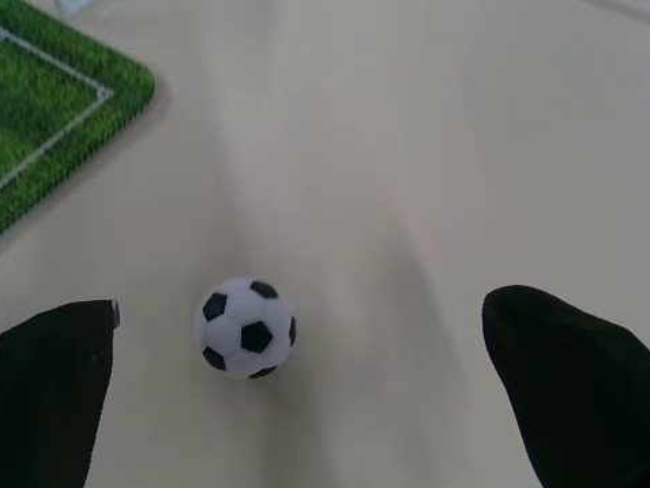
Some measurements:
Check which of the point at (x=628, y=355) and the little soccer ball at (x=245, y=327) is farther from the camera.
little soccer ball at (x=245, y=327)

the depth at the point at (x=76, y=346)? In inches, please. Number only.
3.1

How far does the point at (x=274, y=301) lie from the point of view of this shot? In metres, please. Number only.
0.131

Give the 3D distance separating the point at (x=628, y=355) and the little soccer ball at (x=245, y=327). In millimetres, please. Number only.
79

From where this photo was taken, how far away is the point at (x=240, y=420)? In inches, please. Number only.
4.9

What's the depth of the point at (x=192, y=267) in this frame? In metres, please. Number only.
0.146

